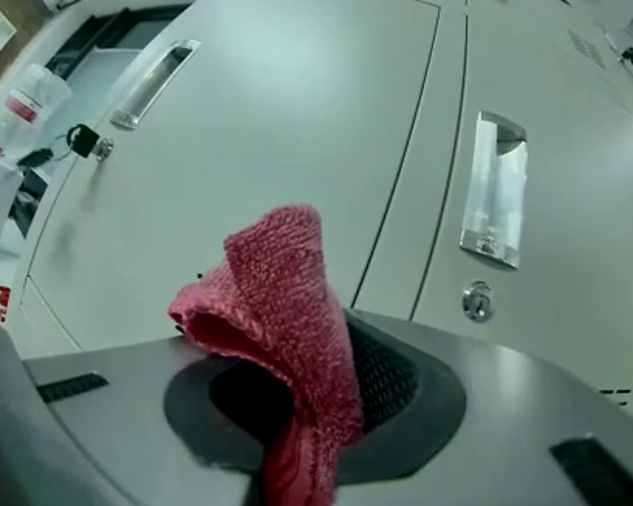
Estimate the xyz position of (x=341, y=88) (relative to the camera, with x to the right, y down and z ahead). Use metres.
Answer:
(0.017, -0.113, 0.135)

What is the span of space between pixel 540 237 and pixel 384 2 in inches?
10.15

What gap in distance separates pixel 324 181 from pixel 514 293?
131mm

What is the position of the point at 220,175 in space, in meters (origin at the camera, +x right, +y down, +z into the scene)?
(-0.061, -0.046, 0.135)

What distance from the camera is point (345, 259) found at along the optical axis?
125 mm

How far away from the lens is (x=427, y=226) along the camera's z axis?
4.83 inches

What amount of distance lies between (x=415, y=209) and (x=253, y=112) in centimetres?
12.5

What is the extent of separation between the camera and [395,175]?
0.416 ft

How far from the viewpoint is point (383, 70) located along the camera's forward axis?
0.443 feet

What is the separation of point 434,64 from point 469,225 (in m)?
0.13

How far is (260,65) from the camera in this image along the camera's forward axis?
0.469 feet

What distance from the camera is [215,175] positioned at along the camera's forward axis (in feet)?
0.44

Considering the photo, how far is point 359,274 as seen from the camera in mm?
123

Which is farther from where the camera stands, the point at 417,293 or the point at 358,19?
the point at 358,19

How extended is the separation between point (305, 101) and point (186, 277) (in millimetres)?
136

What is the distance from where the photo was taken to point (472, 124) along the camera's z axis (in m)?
0.13

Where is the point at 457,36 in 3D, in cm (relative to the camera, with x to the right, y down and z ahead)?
(13.3, -19.2, 13.5)

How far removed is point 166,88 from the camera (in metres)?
0.15

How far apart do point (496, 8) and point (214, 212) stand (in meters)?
0.38

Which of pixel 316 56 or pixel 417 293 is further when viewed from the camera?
pixel 316 56
